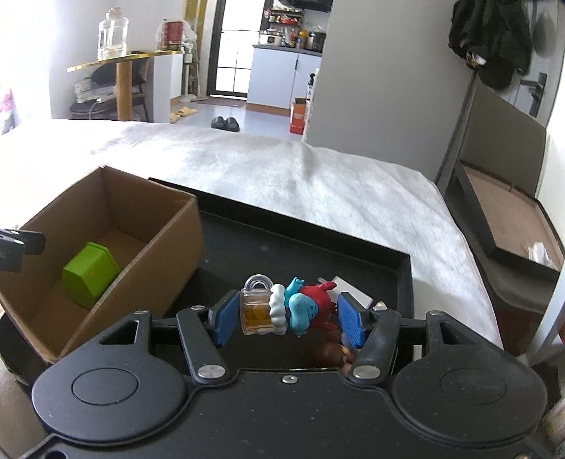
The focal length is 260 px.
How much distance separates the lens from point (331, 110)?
148.1cm

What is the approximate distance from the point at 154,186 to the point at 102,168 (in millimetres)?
92

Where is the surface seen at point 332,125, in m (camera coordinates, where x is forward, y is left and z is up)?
(1.535, -0.265, 0.661)

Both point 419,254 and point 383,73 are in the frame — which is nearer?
point 419,254

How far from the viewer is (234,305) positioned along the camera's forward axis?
11.5 cm

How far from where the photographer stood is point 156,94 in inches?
61.27

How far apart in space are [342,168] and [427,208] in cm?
22.5

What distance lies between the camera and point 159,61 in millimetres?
1415

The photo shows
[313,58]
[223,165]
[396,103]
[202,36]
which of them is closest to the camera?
[223,165]

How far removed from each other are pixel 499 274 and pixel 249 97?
290.2cm

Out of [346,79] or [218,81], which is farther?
[218,81]

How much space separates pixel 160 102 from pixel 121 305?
201.8cm

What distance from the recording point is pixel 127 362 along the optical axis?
0.171ft

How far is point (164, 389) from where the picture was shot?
1.81 inches

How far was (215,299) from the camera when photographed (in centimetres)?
27.3

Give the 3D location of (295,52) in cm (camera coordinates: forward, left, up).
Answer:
(225.5, -5.6, 184.4)

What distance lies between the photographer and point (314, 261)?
0.341 meters

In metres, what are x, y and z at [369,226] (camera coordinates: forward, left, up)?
(0.435, -0.134, 0.007)

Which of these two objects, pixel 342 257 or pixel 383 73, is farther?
pixel 383 73

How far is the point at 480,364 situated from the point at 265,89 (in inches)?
118.09

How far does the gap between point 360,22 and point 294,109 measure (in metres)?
1.074

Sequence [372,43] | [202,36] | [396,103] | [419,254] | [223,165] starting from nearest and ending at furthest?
[419,254] < [223,165] < [372,43] < [396,103] < [202,36]

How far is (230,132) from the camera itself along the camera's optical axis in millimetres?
711
